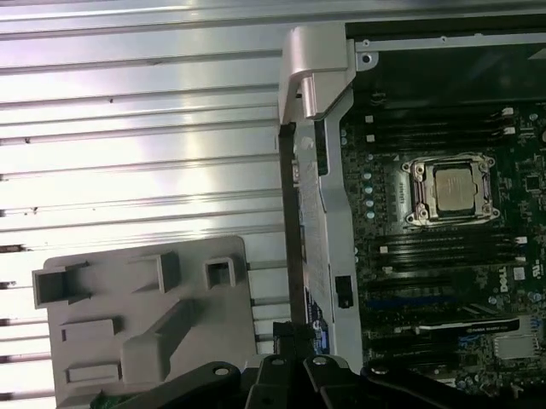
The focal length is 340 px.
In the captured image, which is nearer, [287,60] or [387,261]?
[287,60]

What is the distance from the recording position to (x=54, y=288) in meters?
0.34

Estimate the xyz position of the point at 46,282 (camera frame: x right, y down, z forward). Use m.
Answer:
(-0.225, 0.073, 0.335)

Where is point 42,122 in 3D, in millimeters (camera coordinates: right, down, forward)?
(-257, -98, 375)

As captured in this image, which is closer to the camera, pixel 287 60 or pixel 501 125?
pixel 287 60

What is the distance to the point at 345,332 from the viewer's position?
20.5cm

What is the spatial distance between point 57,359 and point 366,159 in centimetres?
39.2

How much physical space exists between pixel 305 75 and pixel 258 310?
25.3cm

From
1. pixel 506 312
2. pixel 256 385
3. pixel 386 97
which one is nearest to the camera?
pixel 256 385

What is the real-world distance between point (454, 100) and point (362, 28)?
196mm

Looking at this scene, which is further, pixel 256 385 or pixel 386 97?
pixel 386 97

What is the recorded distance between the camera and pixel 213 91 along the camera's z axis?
378 mm

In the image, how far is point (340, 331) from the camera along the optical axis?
205mm

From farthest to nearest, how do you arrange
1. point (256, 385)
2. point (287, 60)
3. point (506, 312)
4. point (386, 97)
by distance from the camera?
1. point (506, 312)
2. point (386, 97)
3. point (287, 60)
4. point (256, 385)

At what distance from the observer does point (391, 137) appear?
362mm

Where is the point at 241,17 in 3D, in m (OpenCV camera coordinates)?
(-0.034, -0.218, 0.381)

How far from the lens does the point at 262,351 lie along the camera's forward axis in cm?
37.1

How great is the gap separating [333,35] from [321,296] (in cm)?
17.5

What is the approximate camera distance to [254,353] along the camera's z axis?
365mm

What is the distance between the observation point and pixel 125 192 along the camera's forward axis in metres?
0.37

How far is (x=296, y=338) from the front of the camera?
139 mm

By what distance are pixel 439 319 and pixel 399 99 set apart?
217 millimetres

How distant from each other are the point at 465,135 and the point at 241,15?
0.922 feet
